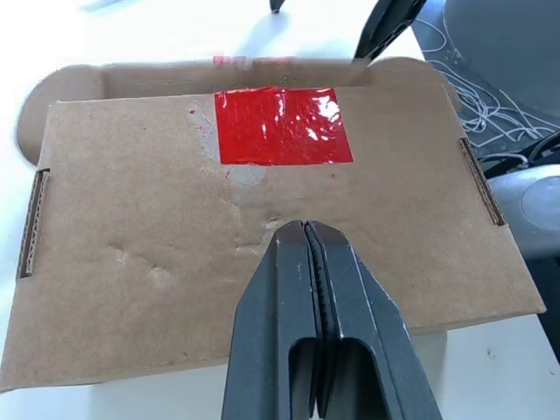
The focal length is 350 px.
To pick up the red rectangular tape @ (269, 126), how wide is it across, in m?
About 0.041 meters across.
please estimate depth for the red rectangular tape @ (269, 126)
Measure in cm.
Looks like 11.1 centimeters.
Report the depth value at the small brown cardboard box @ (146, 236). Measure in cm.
Approximately 9.2 centimeters.
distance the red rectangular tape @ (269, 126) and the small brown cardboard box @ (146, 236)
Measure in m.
The distance is about 0.051 meters.
